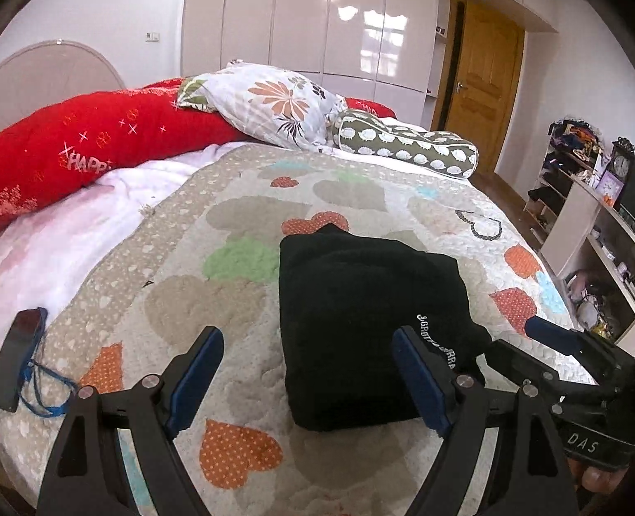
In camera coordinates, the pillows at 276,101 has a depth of 55 cm.
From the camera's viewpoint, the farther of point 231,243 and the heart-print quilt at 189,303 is point 231,243.
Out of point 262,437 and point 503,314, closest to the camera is point 262,437.
